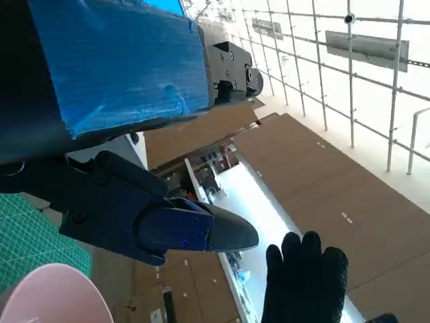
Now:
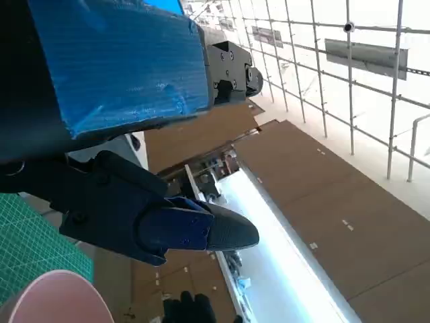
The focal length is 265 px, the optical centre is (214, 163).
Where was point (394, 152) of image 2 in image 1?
[394, 145]
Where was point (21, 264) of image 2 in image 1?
[18, 258]
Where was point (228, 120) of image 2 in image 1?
[227, 114]
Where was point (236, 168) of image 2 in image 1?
[236, 162]
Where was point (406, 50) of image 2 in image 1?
[407, 42]
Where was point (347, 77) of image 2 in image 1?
[347, 70]
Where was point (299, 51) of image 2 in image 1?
[299, 43]
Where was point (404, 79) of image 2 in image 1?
[405, 71]
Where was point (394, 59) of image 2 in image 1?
[395, 51]
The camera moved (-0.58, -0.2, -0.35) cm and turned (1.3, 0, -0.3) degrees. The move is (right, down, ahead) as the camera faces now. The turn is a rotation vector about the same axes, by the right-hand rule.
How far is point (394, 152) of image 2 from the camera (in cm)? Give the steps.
Match in image 1: (394, 145)
Lens distortion: small
Without the rotation = (394, 145) rotated by (-1.3, 0, 0.3) degrees = (394, 152)
Parallax in x = 394 - 394 = 0 px, too small to triangulate
Depth ≈ 294.3 cm
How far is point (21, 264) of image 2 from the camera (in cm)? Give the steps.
Match in image 1: (18, 258)
Lens distortion: small
Without the rotation = (18, 258) rotated by (-1.3, 0, 0.3) degrees = (16, 264)
Parallax in x = 16 - 21 = -5 px, too small to triangulate
Depth ≈ 37.8 cm
